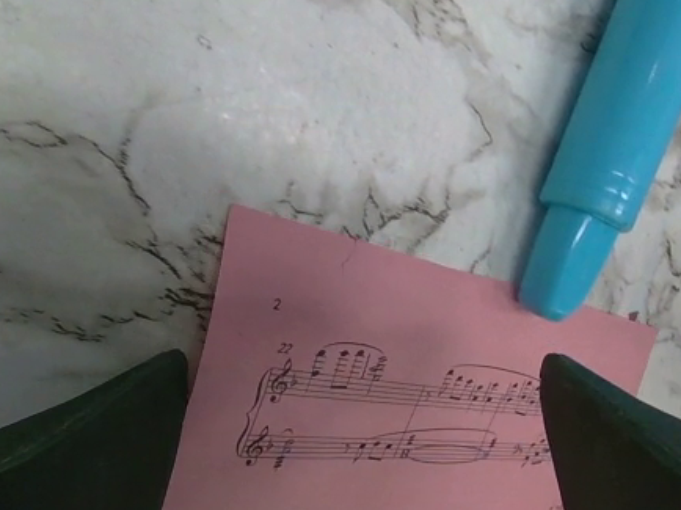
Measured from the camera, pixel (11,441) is 3.6in away.
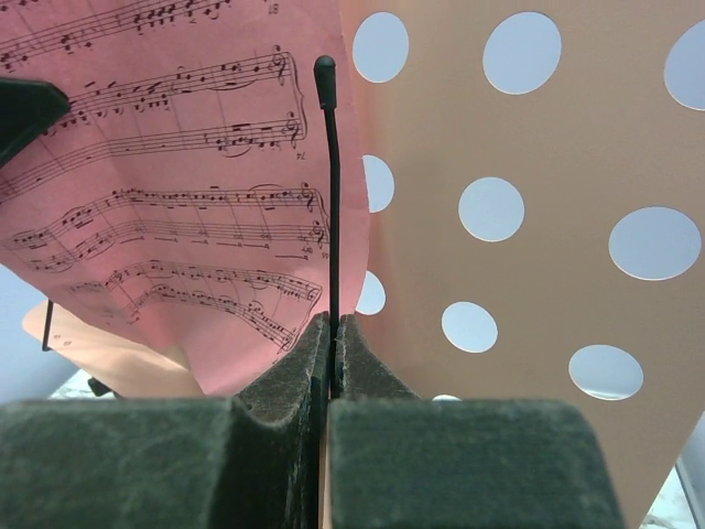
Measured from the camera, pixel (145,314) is 9.8in away.
